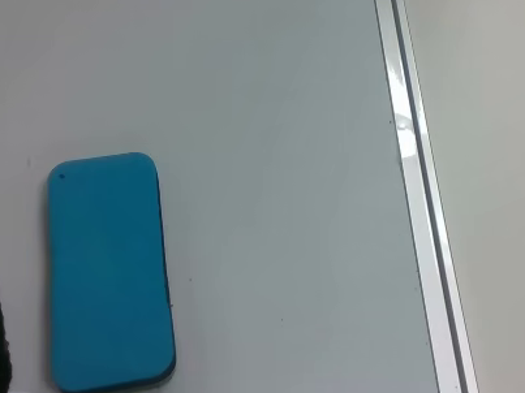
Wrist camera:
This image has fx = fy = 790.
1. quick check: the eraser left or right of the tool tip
Pretty sure it's left.
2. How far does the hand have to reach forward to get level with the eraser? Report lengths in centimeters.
23 centimeters ahead.
